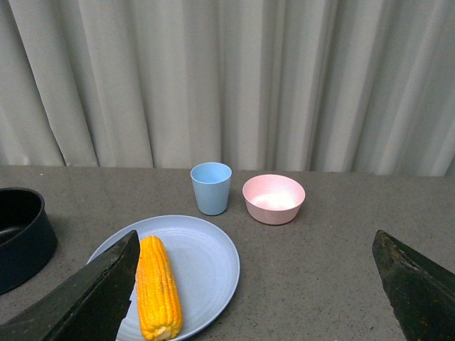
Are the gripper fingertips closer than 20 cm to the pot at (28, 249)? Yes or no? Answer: no
